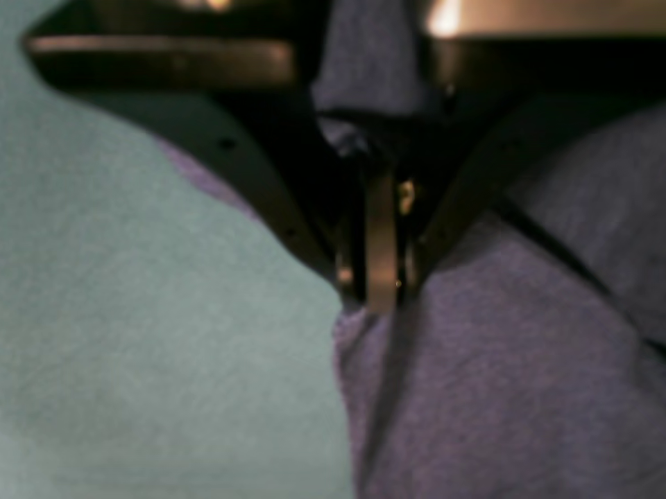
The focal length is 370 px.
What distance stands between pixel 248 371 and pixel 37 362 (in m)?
0.09

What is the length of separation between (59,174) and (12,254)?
3.8cm

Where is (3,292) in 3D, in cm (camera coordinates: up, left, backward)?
(-1.7, 13.1, -16.4)

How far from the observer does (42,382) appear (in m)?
0.17

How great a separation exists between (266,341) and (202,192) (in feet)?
0.22

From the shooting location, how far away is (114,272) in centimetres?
16.1

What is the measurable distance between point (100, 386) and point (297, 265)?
0.328 feet

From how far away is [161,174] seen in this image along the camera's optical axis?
0.15 meters

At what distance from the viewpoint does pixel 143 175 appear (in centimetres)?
15.2

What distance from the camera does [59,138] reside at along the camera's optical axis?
0.15 m

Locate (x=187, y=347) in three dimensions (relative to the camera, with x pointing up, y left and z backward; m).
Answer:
(-0.042, 0.061, -0.167)

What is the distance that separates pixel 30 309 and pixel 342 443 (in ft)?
0.47

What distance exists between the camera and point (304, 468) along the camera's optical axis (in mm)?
180

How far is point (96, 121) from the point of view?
148 mm

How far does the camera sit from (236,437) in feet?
0.58

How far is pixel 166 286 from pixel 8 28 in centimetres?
10.6

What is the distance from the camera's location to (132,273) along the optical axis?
0.526 ft

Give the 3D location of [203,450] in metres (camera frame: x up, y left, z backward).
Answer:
(-0.092, 0.058, -0.179)
